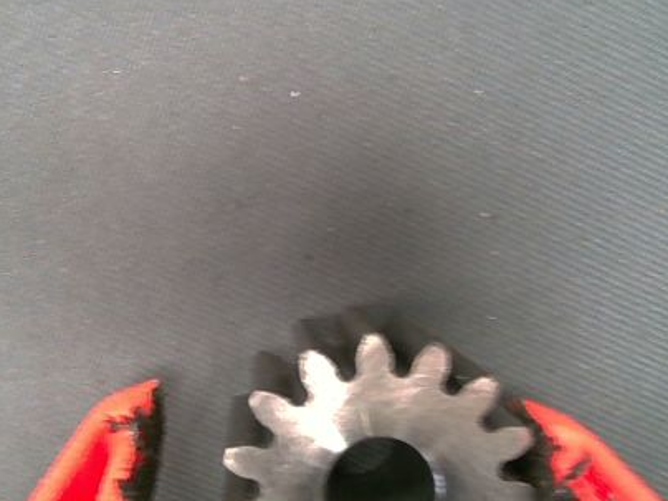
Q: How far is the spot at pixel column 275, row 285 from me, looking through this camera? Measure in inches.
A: 4.2 in
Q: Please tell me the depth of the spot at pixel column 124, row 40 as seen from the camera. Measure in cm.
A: 10.2 cm
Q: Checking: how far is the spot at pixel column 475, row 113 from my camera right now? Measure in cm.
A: 11.0 cm
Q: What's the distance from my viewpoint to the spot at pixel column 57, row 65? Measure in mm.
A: 101 mm
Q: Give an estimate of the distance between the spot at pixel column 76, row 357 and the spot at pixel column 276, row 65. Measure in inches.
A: 2.3 in
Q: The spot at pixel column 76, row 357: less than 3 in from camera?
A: Nope
